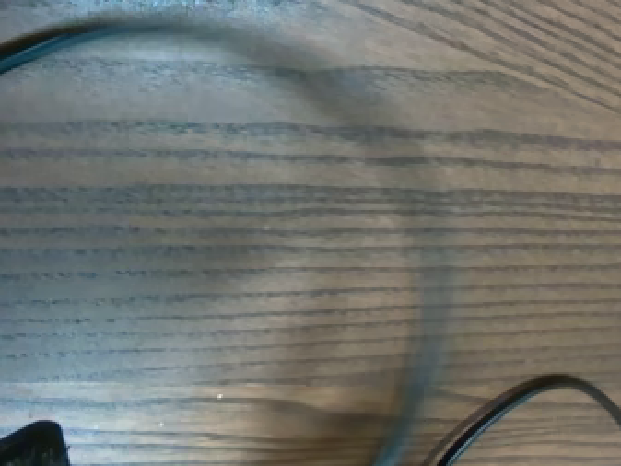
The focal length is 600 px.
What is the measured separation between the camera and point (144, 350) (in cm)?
18.0

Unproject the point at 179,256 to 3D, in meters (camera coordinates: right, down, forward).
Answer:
(-0.037, 0.007, 0.174)

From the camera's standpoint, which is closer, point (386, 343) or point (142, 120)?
point (142, 120)

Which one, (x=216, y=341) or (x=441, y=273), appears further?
(x=441, y=273)

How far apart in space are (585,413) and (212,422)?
0.628 feet

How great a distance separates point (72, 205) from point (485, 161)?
13.1 centimetres

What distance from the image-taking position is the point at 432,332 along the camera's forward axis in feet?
0.73

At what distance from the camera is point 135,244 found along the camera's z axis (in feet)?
0.55

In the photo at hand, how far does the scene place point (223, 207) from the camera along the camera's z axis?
17.4cm

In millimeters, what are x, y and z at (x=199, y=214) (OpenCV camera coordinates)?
(-31, -5, 172)

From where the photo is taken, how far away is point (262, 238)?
0.599ft

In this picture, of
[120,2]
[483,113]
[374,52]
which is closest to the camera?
[120,2]

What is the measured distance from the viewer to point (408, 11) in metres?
0.17

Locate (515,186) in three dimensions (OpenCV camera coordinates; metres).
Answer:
(0.075, -0.017, 0.214)

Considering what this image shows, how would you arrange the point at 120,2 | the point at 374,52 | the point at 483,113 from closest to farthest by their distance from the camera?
the point at 120,2, the point at 374,52, the point at 483,113

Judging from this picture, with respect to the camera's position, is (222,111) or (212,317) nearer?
(222,111)

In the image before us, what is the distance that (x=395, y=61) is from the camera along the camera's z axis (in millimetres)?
178

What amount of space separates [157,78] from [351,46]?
0.178ft

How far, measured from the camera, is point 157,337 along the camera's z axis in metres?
0.18

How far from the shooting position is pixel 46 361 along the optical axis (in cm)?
17.0

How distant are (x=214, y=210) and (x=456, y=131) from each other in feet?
0.27

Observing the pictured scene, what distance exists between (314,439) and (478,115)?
0.425 ft

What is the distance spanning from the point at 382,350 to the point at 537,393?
9.4 cm
